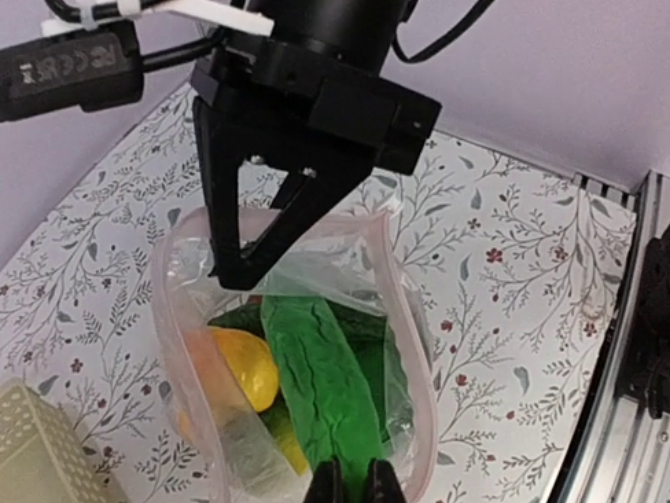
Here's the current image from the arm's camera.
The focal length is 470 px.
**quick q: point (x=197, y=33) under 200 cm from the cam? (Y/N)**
Y.

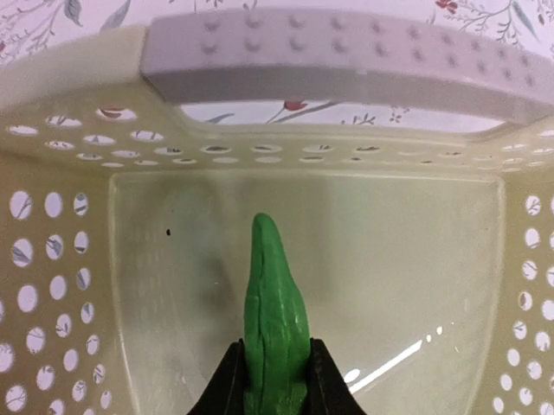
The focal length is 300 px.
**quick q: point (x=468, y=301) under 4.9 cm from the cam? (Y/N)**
N.

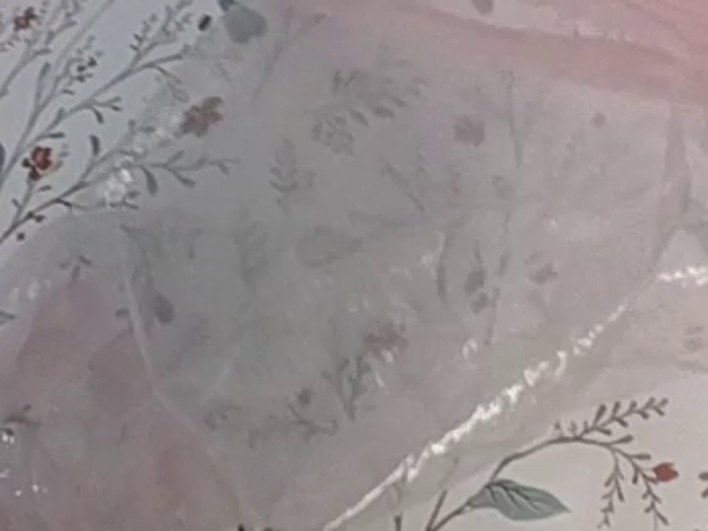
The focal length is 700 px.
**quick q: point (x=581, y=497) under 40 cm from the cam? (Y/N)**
Y.

